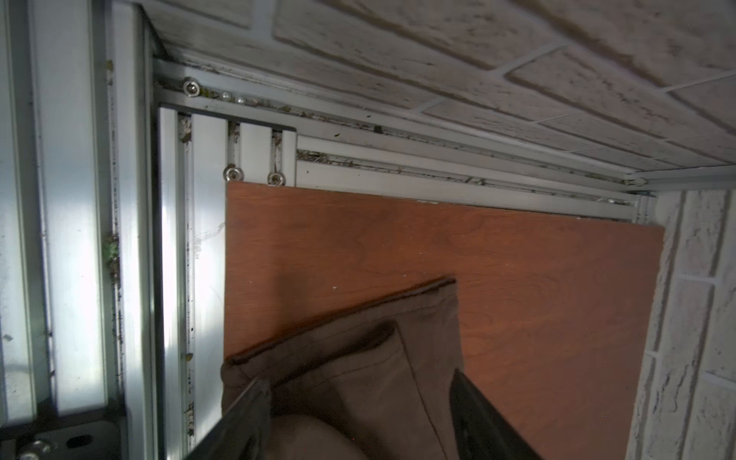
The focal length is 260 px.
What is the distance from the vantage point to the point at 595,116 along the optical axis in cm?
23.9

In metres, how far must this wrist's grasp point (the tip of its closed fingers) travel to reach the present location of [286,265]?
0.12

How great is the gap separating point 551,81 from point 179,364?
325 mm

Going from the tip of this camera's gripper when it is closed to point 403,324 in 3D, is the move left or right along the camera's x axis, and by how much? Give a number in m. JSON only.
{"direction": "right", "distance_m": 0.039}

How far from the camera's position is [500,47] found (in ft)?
0.49

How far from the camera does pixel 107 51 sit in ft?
0.46

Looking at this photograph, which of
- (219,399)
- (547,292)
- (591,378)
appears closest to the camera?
(219,399)

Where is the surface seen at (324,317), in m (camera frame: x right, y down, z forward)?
(-0.030, 0.060, 0.208)

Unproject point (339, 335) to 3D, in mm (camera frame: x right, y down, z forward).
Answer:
(-18, 76, 214)

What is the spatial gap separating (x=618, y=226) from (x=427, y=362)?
1.246 feet

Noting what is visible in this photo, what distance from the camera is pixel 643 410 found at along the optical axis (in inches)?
19.50

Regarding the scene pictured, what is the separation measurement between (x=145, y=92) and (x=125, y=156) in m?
0.04

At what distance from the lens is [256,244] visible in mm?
182

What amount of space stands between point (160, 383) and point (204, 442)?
16.2 centimetres

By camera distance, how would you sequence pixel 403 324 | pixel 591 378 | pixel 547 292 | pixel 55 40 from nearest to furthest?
pixel 55 40
pixel 403 324
pixel 547 292
pixel 591 378

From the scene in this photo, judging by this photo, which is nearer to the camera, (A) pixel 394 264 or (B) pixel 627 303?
(A) pixel 394 264

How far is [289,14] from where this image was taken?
13.7cm

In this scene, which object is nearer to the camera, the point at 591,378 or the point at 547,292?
the point at 547,292

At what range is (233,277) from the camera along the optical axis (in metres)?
0.18

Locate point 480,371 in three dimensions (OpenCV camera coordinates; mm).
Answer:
(136, 143, 295)

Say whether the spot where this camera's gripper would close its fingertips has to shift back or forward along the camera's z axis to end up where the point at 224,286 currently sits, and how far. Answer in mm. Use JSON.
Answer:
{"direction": "forward", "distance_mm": 83}

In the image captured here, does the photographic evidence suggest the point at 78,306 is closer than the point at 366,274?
Yes

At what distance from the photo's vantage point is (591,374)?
1.343 ft

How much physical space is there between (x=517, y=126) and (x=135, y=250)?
354 millimetres

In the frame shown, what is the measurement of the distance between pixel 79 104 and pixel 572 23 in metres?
0.26

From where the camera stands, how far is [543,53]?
0.15m

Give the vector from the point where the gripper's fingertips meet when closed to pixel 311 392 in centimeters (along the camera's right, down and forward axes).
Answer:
(-3.9, 6.3, 10.8)
